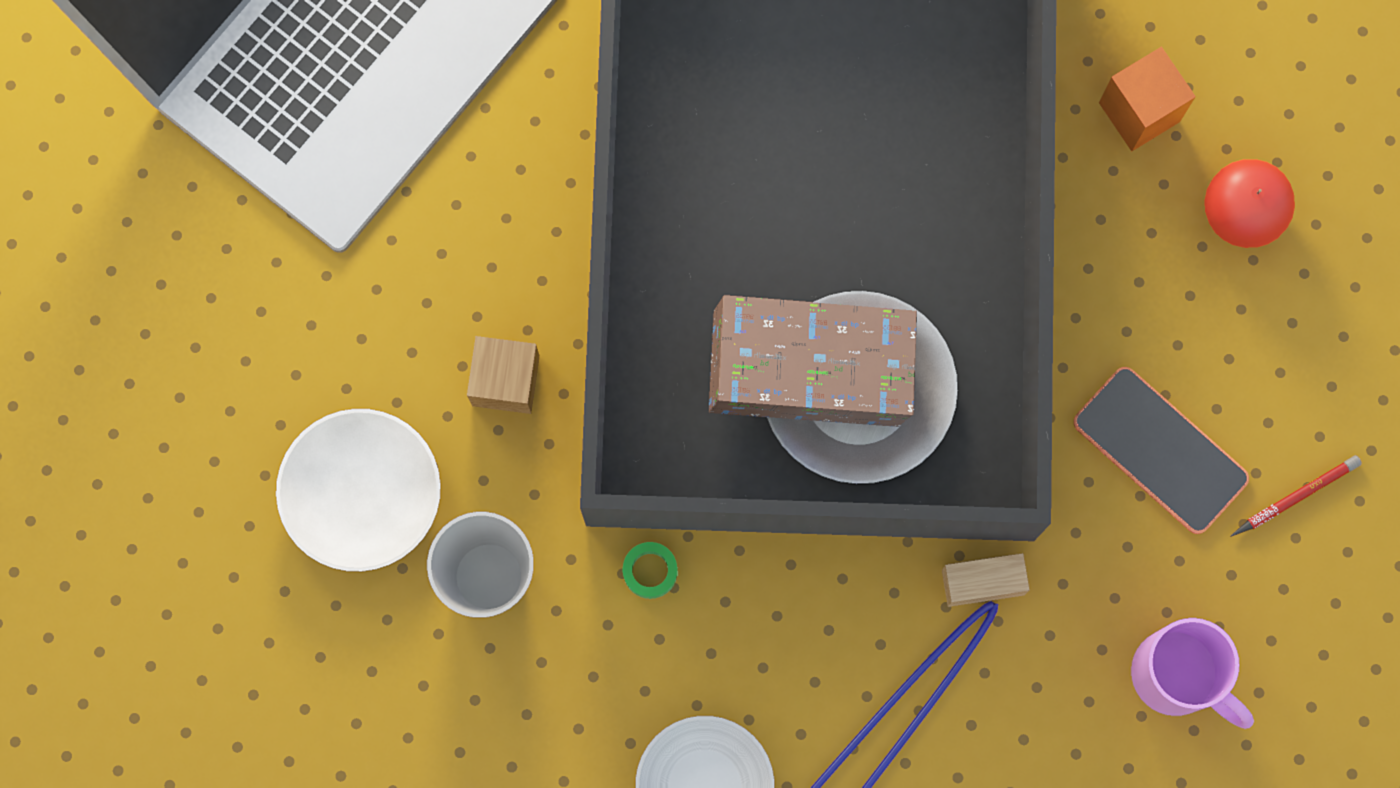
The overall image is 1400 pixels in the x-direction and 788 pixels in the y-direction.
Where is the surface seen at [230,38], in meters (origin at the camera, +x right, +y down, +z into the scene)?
(-0.431, -0.327, 2.483)

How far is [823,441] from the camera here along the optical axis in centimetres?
241.5

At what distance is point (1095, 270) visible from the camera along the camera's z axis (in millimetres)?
2454

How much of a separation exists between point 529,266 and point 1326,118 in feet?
2.437

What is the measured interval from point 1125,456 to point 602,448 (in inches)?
18.41

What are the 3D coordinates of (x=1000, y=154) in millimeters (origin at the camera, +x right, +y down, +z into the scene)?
(275, -219, 2470)

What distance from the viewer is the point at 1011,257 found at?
8.048 ft

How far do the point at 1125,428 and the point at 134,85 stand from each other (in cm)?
94.2

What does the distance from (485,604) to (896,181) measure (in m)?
0.535

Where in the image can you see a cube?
(503, 375)

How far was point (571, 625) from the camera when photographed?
94.35 inches

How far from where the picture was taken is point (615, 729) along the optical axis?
2.380 metres

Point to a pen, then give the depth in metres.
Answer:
(1299, 495), 2.406 metres

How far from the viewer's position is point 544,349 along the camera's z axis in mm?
2442

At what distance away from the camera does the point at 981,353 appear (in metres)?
2.437

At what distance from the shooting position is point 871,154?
8.106ft
